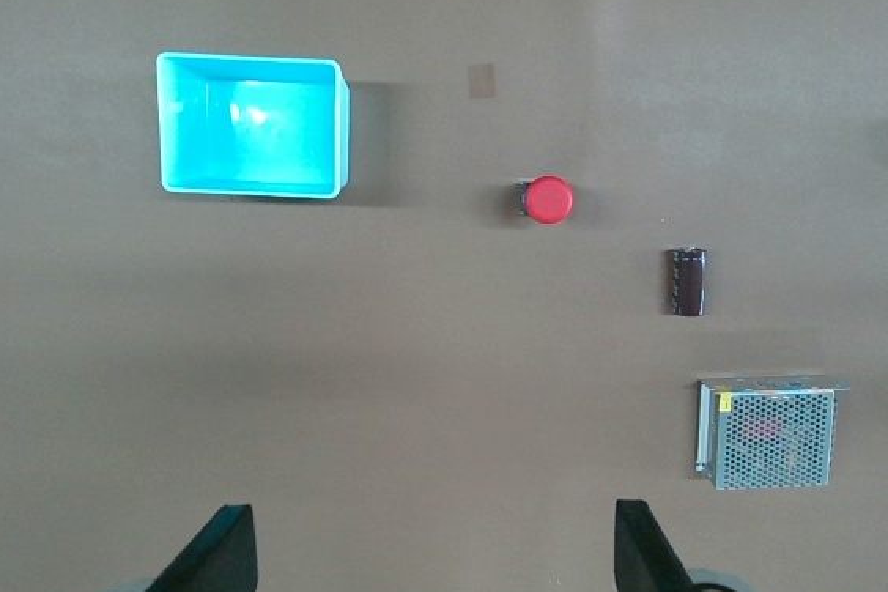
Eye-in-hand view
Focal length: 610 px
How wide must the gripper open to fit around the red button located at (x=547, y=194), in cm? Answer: 3.8 centimetres, roughly.
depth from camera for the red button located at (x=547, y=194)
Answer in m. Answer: The red button located at (x=547, y=194) sits about 0.491 metres away.
